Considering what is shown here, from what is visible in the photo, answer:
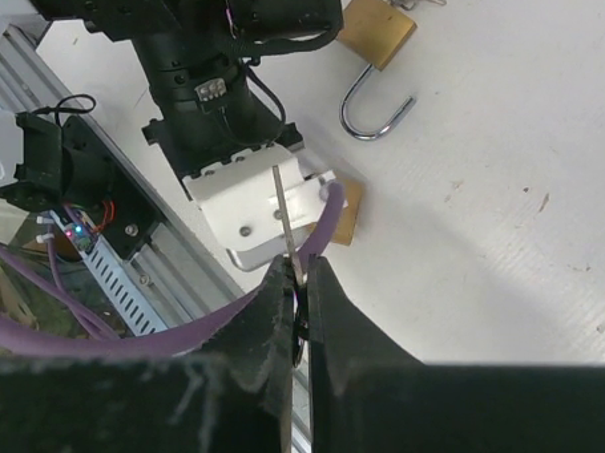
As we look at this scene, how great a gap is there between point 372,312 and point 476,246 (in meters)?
0.103

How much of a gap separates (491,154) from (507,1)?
13.0 cm

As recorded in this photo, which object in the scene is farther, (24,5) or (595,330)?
(595,330)

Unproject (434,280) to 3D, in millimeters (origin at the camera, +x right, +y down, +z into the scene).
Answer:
(108, 44, 423)

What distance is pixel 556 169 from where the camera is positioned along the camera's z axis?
39.0 cm

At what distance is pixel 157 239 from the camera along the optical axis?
0.561 m

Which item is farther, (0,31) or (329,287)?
(0,31)

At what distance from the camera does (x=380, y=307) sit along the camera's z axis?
44.0 centimetres

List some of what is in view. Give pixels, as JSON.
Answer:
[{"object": "key", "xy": [281, 199]}]

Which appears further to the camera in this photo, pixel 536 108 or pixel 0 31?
pixel 0 31

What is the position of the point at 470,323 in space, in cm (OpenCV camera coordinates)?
(13.2, 7.6, 40.8)

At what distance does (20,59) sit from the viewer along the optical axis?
697 millimetres

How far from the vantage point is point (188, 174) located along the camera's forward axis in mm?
310

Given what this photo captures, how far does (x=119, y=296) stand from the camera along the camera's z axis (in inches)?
22.66

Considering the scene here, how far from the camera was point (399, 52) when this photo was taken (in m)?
0.455

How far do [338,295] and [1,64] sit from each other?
78.0 centimetres

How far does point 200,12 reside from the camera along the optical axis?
0.263m

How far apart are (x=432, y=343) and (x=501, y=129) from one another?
181 millimetres
